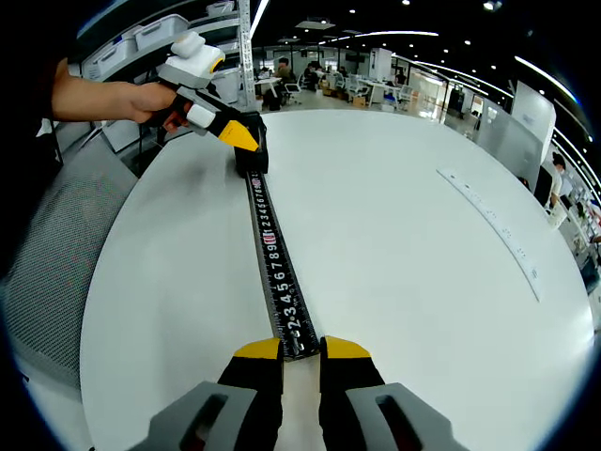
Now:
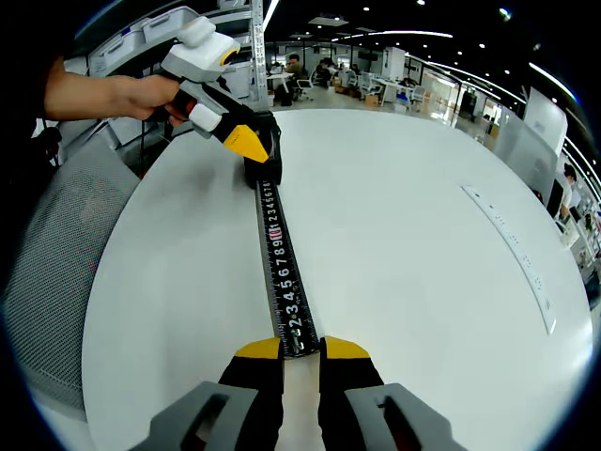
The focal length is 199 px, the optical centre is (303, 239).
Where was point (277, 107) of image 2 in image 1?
[265, 111]
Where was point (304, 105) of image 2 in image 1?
[292, 109]
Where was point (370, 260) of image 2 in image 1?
[348, 234]
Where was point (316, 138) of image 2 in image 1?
[301, 136]
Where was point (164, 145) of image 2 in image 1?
[158, 149]
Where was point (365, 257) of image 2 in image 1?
[344, 232]
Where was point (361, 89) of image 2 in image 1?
[348, 91]
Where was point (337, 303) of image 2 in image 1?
[319, 268]
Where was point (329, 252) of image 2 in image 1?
[311, 228]
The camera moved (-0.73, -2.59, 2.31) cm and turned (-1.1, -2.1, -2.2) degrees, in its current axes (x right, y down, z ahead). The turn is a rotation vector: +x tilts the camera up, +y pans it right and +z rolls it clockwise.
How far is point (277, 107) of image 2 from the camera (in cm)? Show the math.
In image 1: (265, 111)
Lens distortion: too large to triangulate
Depth by eye ≈ 313.6 cm
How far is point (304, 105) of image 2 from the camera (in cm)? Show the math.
In image 1: (292, 109)
Lens distortion: too large to triangulate
Depth by eye ≈ 313.5 cm
